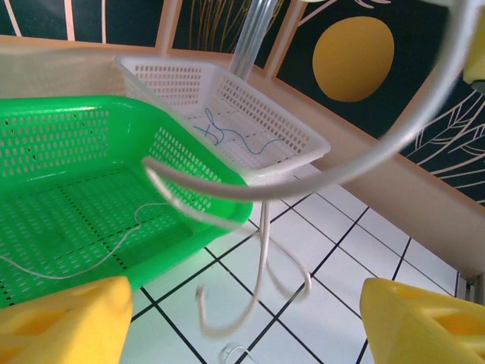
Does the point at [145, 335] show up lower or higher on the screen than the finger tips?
Lower
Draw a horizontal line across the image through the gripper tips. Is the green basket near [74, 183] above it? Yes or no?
Yes
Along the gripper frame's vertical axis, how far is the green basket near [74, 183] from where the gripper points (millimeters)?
Down 102 millimeters
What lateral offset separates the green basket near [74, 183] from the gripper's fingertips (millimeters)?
Left 221 millimeters
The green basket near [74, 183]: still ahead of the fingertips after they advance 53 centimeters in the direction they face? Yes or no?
No
